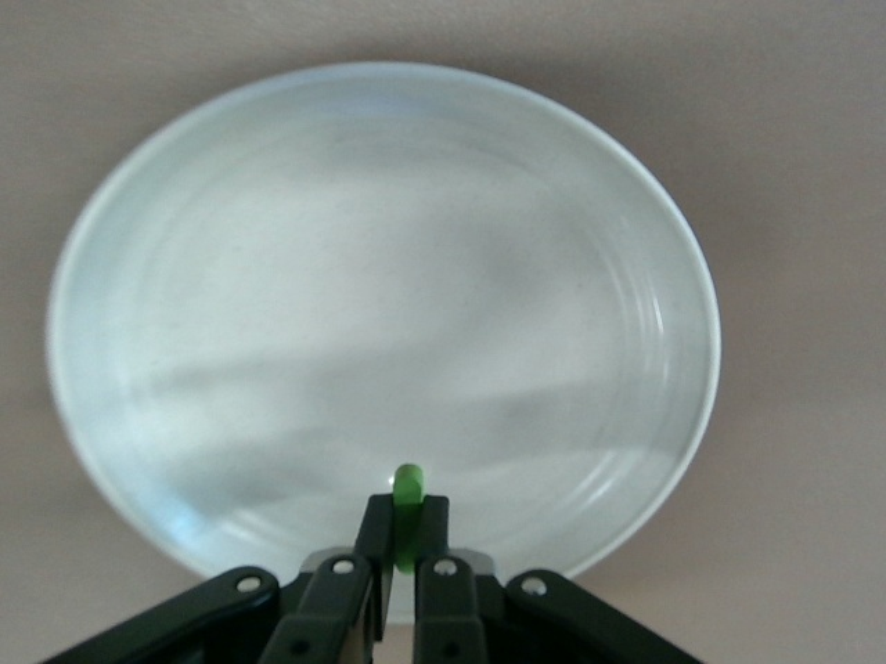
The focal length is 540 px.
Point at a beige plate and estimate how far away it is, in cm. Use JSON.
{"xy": [277, 277], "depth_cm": 16.4}
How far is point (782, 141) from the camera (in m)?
0.154
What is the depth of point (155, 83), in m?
0.141
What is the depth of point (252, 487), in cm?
19.8
